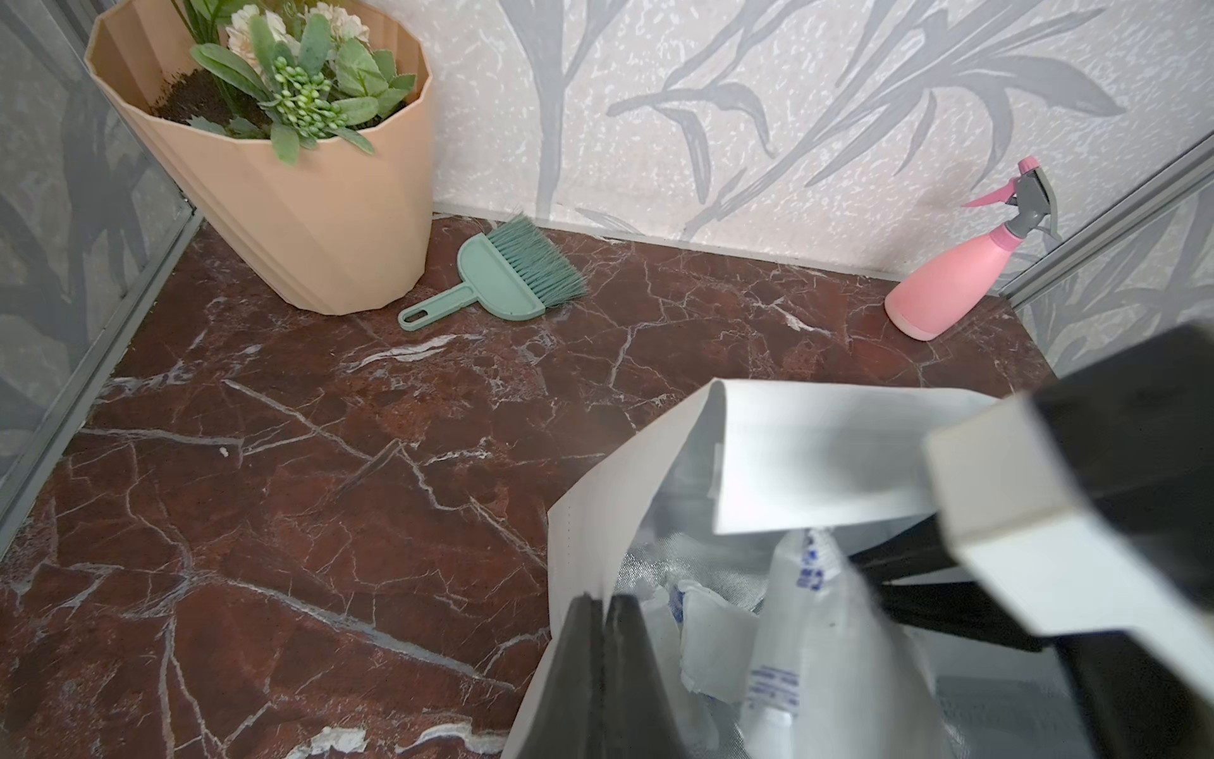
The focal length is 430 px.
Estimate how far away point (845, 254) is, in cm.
66.1
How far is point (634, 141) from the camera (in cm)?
50.0
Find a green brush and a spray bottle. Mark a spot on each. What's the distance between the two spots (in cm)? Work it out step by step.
Green brush: pixel (516, 272), depth ≈ 47.5 cm
Spray bottle: pixel (950, 283), depth ≈ 53.8 cm
Offset in the image plane ≈ 53.7 cm
Depth offset = 53.8 − 47.5 = 6.3 cm
Total distance = √(offset in the image plane² + depth offset²) = √(53.7² + 6.3²) = 54.1 cm
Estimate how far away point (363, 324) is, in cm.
41.0
